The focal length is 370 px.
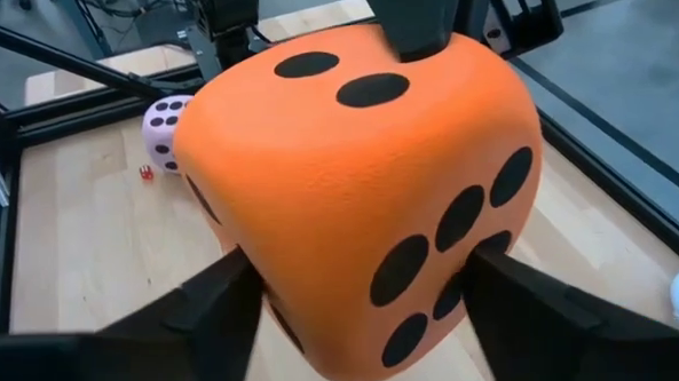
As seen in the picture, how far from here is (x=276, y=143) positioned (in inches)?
2.85

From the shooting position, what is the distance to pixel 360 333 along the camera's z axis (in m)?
0.083

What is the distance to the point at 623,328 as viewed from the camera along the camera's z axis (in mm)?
60

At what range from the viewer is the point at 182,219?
46.7 cm

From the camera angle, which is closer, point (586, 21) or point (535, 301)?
point (535, 301)

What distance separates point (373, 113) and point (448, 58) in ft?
0.092

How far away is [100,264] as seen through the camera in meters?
0.427

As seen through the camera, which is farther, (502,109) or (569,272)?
(569,272)

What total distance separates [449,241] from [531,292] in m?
0.020

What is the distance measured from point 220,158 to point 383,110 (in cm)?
3.4

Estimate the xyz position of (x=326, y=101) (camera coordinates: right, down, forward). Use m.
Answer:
(-0.003, -0.019, 0.082)

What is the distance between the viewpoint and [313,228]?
6.8 cm

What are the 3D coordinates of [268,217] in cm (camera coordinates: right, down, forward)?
(-1.3, 0.5, 6.9)

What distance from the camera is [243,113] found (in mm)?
82

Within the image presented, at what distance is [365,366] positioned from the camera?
0.091 metres

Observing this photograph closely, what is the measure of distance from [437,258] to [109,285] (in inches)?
17.31

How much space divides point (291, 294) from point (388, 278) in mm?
21

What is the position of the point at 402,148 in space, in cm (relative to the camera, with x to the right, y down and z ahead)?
(1.2, -0.8, 7.0)

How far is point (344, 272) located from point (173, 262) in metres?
0.413

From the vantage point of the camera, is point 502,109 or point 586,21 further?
point 586,21

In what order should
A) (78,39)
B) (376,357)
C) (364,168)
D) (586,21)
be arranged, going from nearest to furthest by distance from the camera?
(364,168) → (376,357) → (78,39) → (586,21)

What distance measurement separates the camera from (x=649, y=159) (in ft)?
5.949

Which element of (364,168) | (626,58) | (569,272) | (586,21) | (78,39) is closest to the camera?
(364,168)
